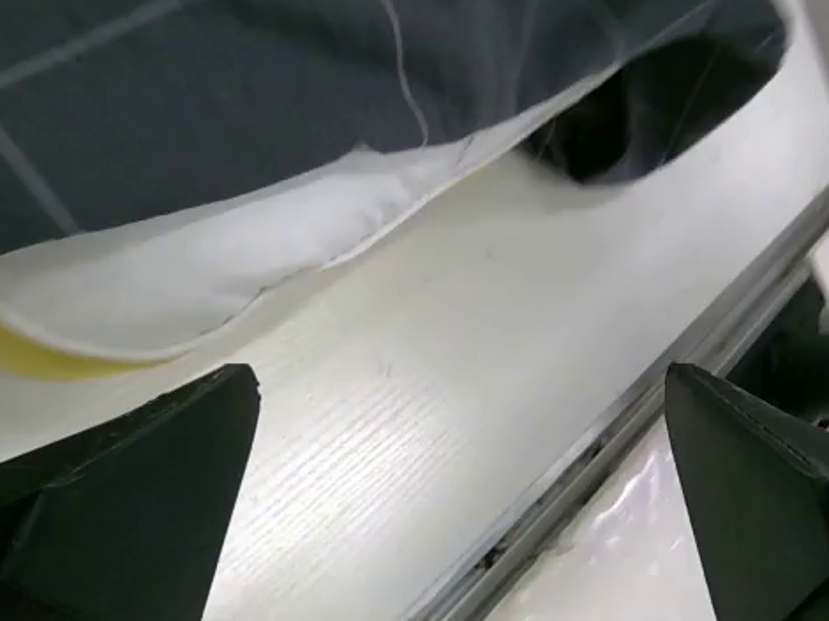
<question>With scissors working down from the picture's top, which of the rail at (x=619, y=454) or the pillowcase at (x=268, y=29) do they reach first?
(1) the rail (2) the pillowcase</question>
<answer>2</answer>
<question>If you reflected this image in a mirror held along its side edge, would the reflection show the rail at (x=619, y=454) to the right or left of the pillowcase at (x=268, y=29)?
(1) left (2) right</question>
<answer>1</answer>
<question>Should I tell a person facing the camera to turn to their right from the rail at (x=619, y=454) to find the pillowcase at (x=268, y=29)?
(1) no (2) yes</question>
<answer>2</answer>
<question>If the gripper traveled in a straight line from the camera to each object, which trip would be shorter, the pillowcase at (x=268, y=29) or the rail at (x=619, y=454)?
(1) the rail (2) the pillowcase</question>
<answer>2</answer>
